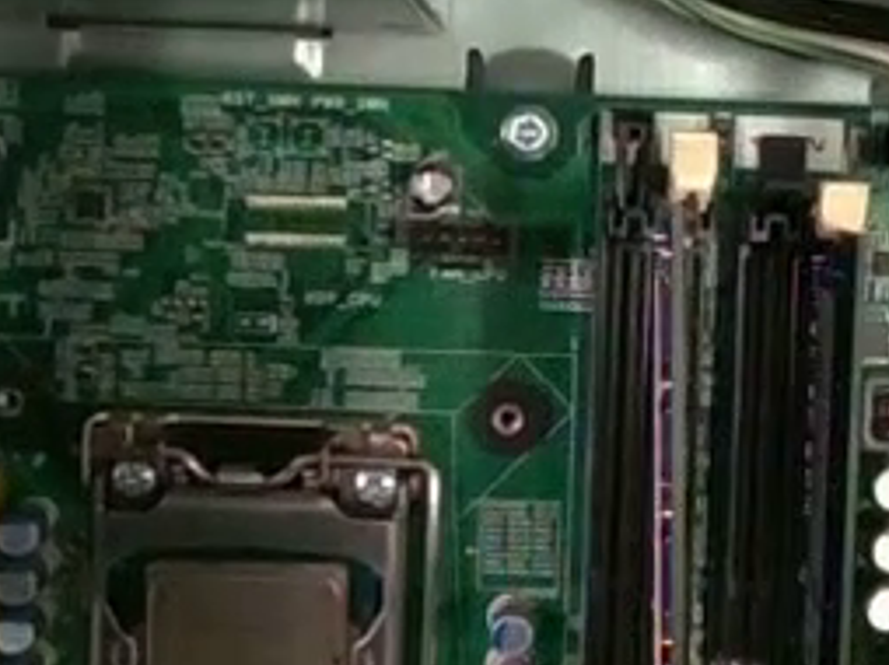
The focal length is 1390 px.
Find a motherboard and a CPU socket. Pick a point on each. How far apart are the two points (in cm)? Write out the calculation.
Motherboard: at (57, 505), depth ≈ 20.8 cm
CPU socket: at (260, 593), depth ≈ 20.5 cm
Difference in the image plane ≈ 3.4 cm
Depth difference = 20.8 - 20.5 = 0.3 cm
Straight-line distance = √(difference in the image plane² + depth difference²) = √(3.4² + 0.3²) = 3.4 cm
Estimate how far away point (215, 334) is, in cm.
20.9
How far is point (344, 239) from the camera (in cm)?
20.9
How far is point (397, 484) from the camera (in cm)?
20.9
